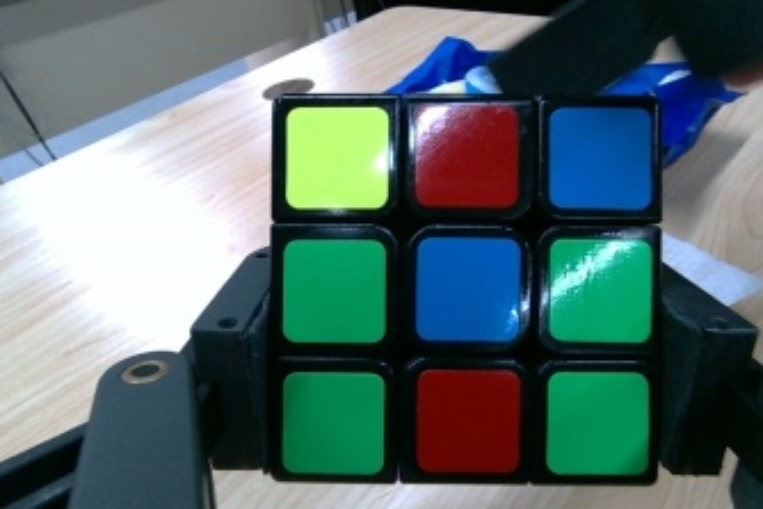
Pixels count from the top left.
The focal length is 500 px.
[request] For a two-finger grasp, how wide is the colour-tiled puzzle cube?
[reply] 62 mm.
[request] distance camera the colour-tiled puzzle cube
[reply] 80 mm.
